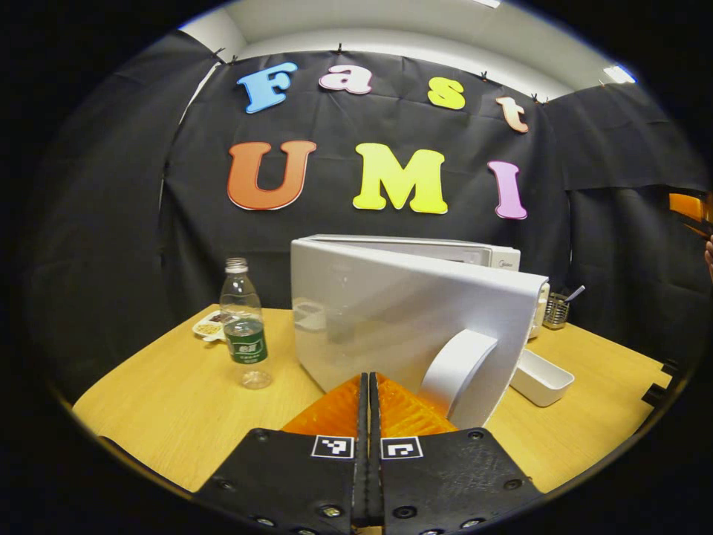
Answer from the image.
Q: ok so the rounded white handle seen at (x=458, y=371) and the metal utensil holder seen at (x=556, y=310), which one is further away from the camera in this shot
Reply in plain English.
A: The metal utensil holder is deeper.
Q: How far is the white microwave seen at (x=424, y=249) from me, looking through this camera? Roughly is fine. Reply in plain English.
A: Close to 35 centimetres.
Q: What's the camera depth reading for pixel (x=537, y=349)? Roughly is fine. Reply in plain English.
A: It's 40 centimetres away.
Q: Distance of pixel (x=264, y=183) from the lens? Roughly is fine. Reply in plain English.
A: Approximately 71 centimetres.
